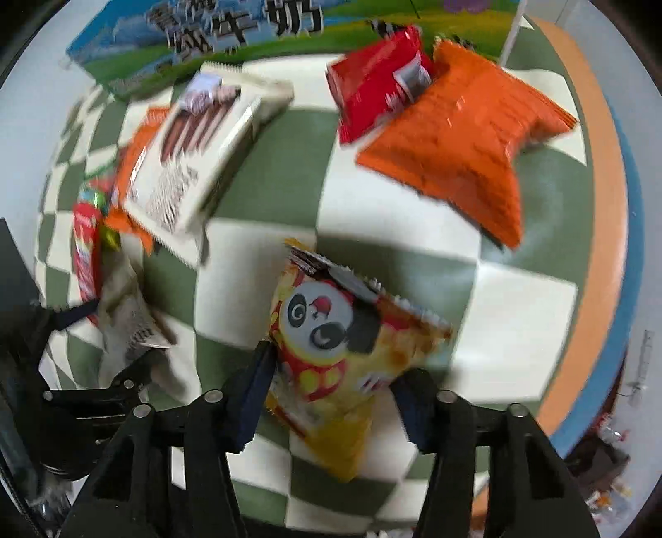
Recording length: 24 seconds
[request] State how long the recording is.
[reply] The recording is 24 seconds long.
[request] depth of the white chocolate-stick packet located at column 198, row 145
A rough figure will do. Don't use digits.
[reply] eleven centimetres
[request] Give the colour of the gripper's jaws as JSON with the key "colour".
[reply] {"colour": "black"}
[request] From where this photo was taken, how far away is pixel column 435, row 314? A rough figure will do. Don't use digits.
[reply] ten centimetres
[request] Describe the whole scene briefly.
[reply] A black gripper reaches over a round surface with a green-and-white checked covering. A shiny packet with a cartoon panda face is between its jaws, and several other snack packets in red, orange and white lie around it. Part of a colourful box with large printed characters shows at the top.
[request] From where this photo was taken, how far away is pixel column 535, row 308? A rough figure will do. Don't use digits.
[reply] nine centimetres
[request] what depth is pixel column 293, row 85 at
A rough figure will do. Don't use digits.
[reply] eleven centimetres
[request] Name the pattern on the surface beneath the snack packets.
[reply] Checkerboard squares
